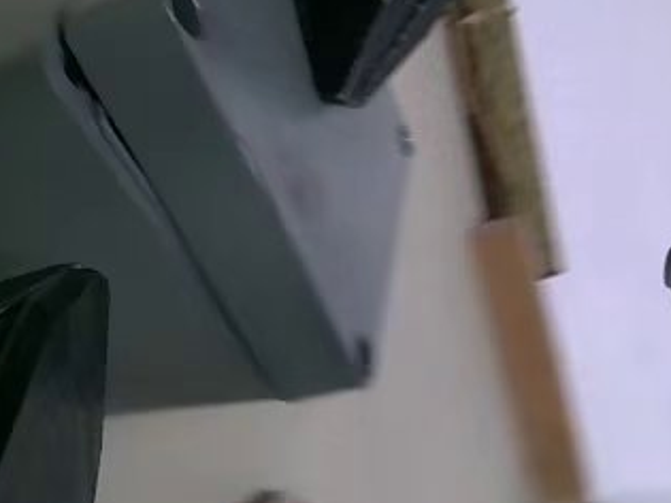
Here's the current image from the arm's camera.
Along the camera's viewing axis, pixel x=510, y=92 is 61.5 cm out.
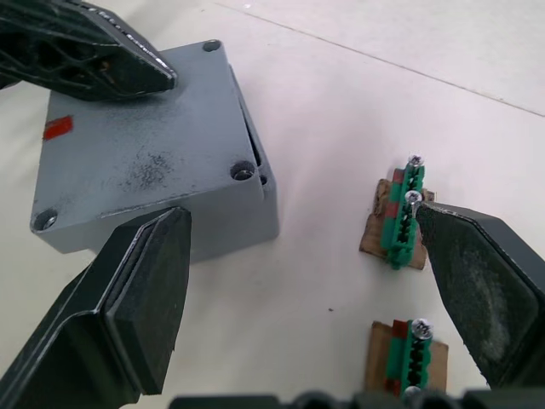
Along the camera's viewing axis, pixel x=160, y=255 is 7.2 cm out.
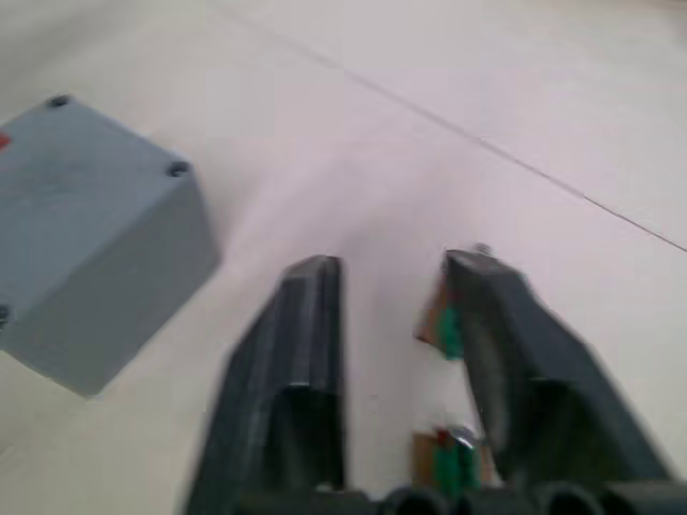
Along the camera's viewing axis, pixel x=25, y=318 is 10.9 cm out.
